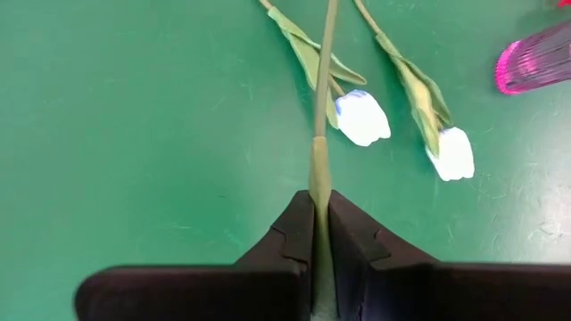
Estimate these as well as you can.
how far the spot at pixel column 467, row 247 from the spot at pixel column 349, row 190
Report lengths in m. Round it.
0.14 meters.
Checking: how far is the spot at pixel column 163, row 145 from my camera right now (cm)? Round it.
21 centimeters.
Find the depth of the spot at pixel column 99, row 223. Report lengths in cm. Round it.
20 centimeters.
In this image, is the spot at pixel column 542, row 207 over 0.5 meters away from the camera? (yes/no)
No.
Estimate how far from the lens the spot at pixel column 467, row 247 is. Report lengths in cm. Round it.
28 centimeters.
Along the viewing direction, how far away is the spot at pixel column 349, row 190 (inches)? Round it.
10 inches.
